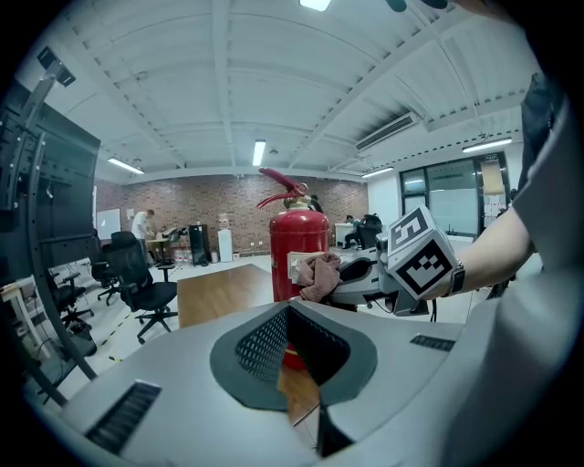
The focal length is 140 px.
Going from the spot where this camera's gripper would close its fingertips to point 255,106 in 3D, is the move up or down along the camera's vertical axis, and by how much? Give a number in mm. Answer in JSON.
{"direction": "up", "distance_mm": 2006}

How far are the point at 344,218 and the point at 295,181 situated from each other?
88.56 inches

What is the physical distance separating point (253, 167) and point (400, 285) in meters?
4.299

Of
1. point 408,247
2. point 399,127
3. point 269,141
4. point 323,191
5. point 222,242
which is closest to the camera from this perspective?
point 408,247

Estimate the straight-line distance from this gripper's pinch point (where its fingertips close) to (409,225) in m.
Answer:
0.152

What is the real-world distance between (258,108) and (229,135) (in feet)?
2.524

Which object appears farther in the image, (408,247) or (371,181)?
(371,181)

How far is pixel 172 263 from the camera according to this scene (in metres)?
3.043

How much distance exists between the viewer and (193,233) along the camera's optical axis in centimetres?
309.7

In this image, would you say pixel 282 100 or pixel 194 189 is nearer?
pixel 282 100

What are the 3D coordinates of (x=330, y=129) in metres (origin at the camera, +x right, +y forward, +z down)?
(0.902, 2.455, -2.040)

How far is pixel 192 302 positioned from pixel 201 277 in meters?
0.323

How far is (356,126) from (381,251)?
3187mm

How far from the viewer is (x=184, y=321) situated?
0.405 metres

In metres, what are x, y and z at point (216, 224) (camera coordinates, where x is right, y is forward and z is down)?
(-1.981, 3.617, -0.077)

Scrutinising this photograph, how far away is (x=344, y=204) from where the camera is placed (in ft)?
15.886

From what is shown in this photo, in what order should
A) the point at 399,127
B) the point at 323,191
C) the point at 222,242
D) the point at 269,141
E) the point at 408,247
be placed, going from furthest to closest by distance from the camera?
1. the point at 323,191
2. the point at 222,242
3. the point at 269,141
4. the point at 399,127
5. the point at 408,247

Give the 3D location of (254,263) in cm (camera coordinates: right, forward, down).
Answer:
(-84.1, 335.9, 89.7)

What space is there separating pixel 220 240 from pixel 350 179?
191.31 inches

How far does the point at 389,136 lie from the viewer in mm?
1938

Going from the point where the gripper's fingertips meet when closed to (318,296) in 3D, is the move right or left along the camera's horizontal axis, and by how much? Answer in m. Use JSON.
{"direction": "right", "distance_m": 0.038}

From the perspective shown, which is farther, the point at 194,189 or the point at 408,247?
the point at 194,189

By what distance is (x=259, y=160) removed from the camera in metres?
3.001

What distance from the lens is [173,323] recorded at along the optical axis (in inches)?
42.70

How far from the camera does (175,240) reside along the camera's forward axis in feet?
9.714

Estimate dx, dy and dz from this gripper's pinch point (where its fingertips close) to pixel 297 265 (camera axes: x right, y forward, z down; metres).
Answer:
(0.010, 0.130, 0.015)

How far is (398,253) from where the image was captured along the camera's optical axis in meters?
0.127
